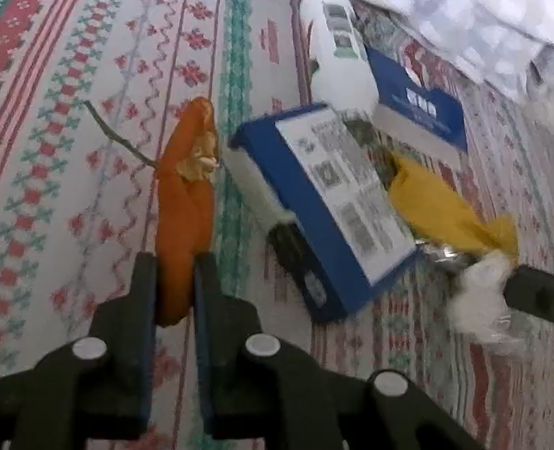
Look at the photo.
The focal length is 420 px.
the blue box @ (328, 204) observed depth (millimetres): 170
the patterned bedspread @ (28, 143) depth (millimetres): 141
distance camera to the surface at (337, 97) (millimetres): 205
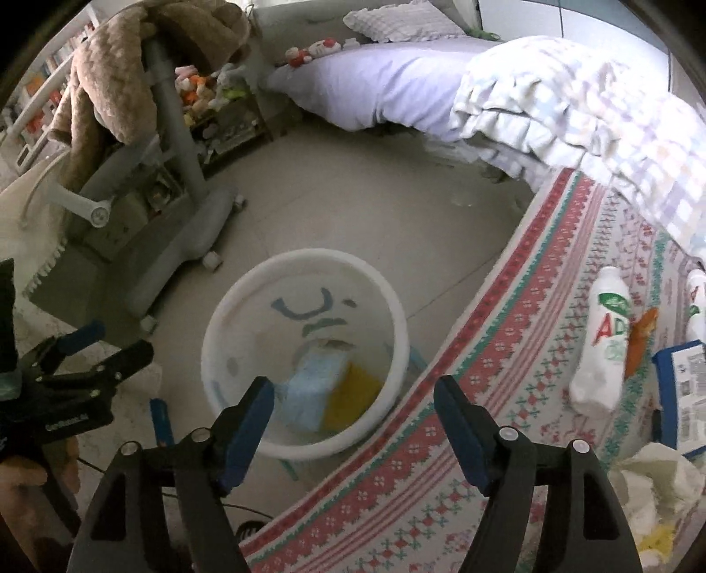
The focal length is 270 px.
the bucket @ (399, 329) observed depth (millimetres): 198
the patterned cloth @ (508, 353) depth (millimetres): 159
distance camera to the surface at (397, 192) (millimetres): 735
